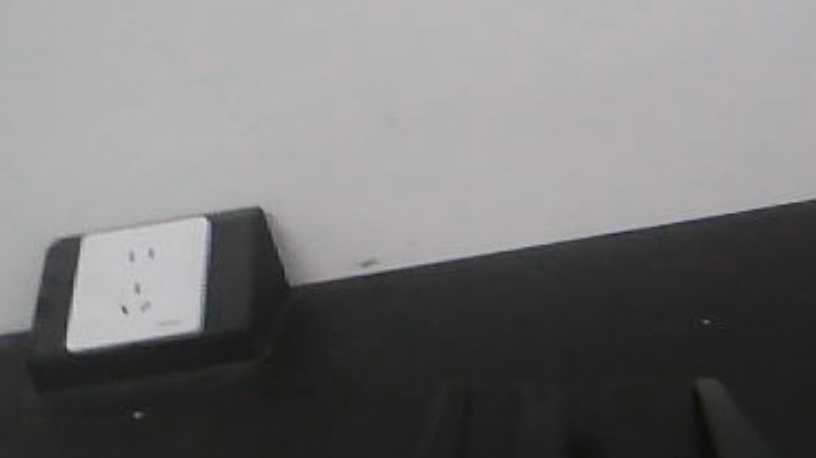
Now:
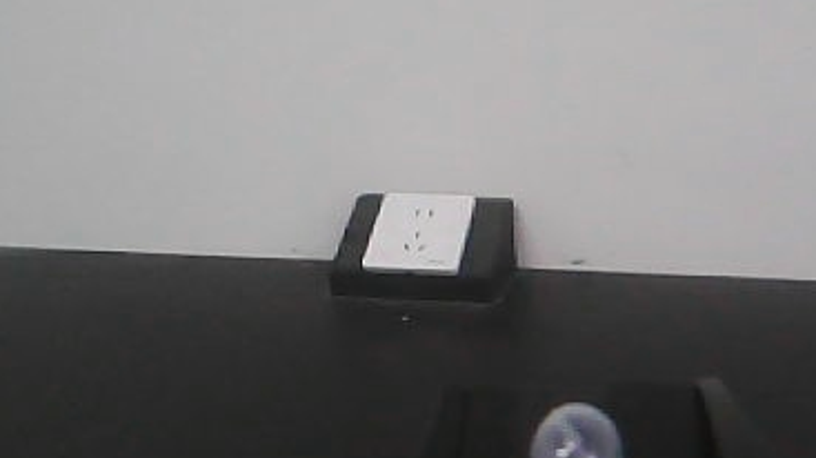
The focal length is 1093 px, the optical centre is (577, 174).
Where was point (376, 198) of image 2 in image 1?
[73, 245]
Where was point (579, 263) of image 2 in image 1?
[370, 264]
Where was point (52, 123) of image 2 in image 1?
out of view
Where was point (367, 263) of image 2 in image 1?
[74, 344]
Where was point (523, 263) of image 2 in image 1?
[297, 279]
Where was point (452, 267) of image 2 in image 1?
[193, 326]
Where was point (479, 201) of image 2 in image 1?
[214, 220]
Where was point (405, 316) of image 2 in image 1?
[141, 410]
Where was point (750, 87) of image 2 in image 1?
[535, 5]
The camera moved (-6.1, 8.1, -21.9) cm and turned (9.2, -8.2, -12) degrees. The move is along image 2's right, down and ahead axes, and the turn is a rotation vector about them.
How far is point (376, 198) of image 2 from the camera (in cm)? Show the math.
In image 1: (73, 245)
Lens distortion: small
Corrected for the turn = (73, 245) rotated by (-9.2, 8.2, 12) degrees = (224, 327)
Parallax in x = 224 − 376 = -152 px
Pixels from centre = 224 − 577 = -353 px
Depth = (focal length × move right − pixels from centre × move ahead) / parallax = (1093 × (-6.1) − (-353) × (-21.9)) / (-152) = (-6667.3 − 7730.7) / (-152) = -14398 / (-152) = 94.7 cm
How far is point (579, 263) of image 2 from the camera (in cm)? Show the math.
In image 1: (370, 264)
Lens distortion: small
Corrected for the turn = (370, 264) rotated by (-9.2, 8.2, 12) degrees = (492, 411)
Parallax in y = 411 − 263 = 148 px
Pixels from centre = 411 − 174 = 237 px
Depth = (focal length × move down − pixels from centre × move ahead) / parallax = (1093 × 8.1 − 237 × (-21.9)) / 148 = (8853.3 − (-5190.3)) / 148 = 14043.6 / 148 = 94.9 cm
